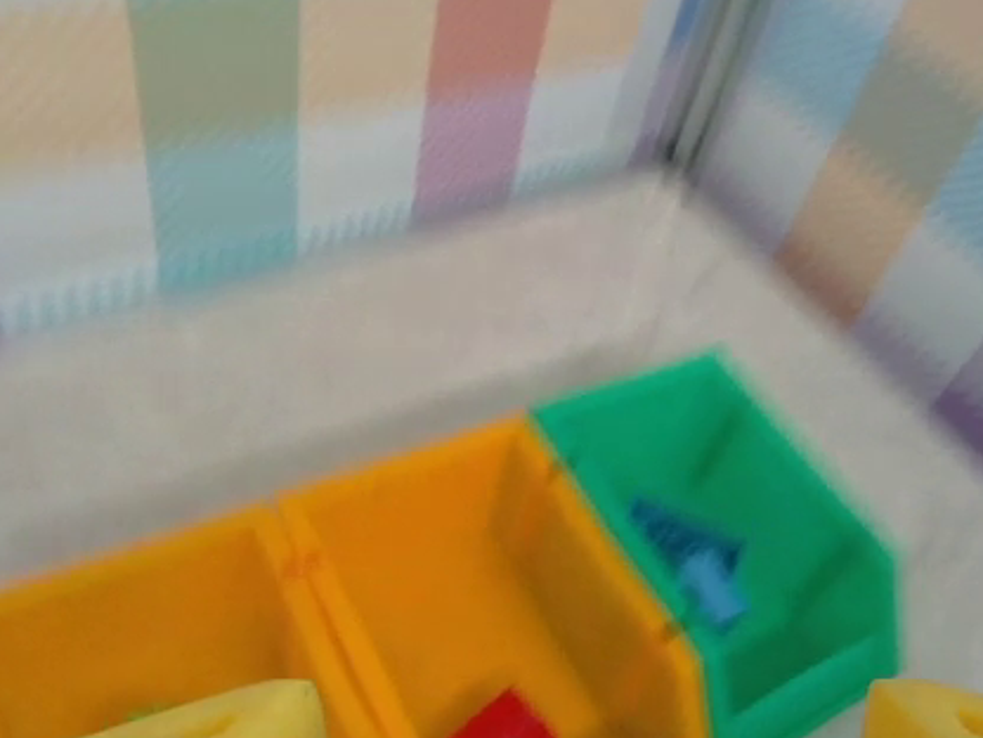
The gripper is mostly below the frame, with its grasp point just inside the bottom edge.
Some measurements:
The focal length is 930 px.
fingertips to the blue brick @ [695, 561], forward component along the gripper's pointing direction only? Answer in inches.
10.6

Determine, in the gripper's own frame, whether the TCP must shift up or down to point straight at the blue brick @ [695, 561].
down

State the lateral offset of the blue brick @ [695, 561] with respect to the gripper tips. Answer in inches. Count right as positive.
1.9

